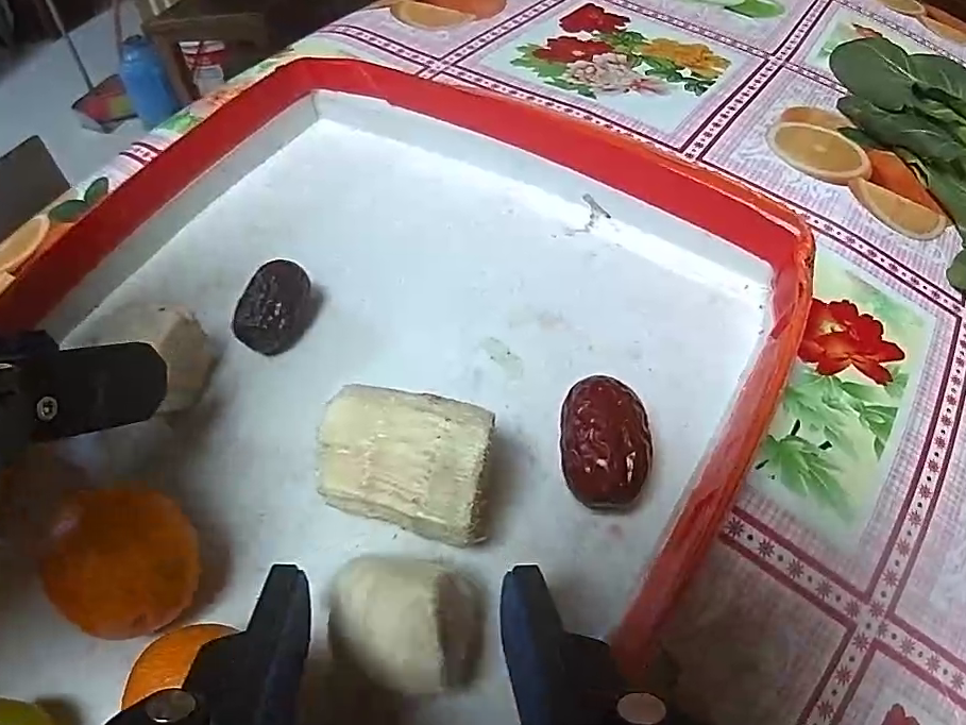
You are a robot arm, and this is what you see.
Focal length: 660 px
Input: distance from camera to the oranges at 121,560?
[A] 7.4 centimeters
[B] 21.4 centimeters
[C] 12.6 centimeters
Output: C
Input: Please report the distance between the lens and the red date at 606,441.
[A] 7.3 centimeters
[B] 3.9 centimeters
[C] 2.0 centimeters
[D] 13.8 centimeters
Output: D
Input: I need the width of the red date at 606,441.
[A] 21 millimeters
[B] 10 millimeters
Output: A
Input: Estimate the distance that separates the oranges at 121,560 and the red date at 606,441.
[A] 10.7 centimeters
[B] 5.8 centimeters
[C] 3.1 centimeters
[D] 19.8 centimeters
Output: A
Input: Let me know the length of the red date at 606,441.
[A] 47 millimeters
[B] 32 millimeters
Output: B
